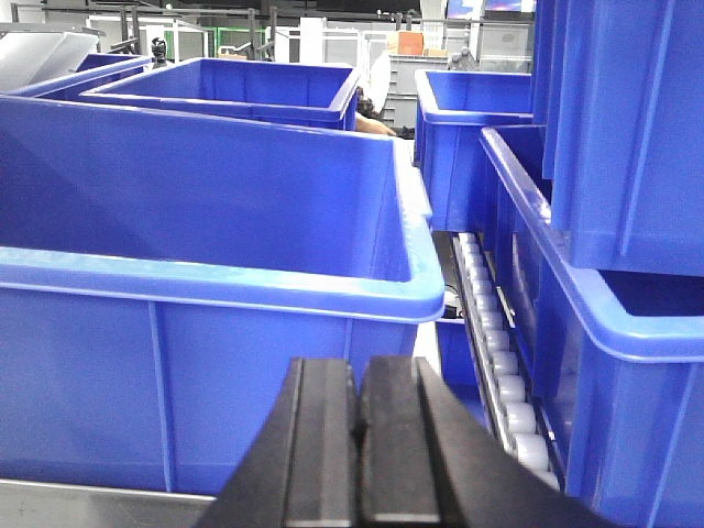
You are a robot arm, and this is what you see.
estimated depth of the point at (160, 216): 59.1 cm
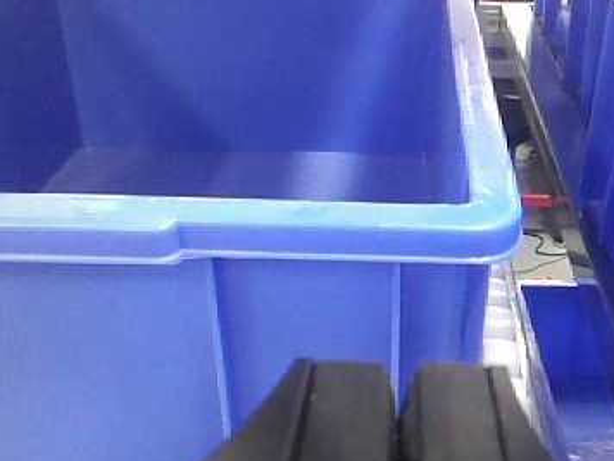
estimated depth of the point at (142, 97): 75.9 cm
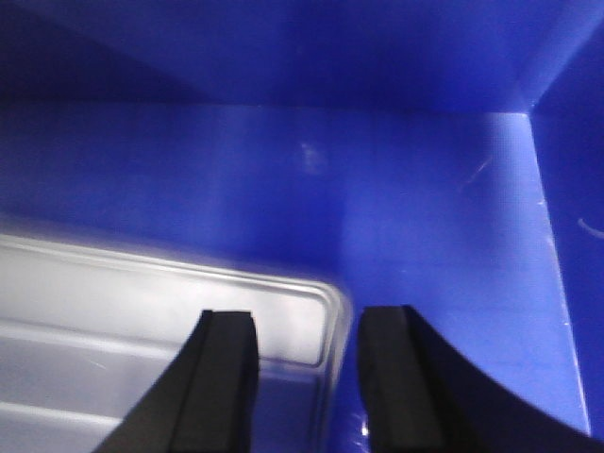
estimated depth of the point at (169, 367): 8.7 cm
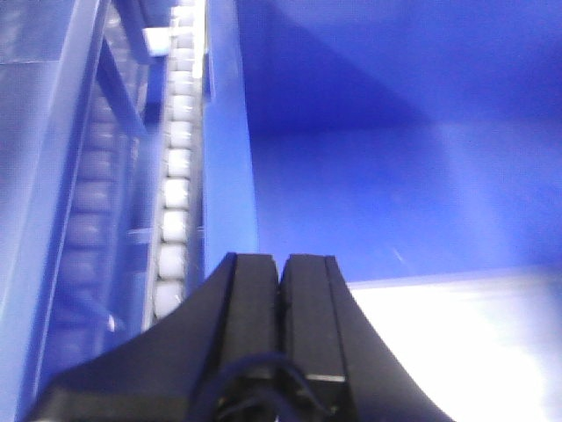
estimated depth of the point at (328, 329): 8.9 cm
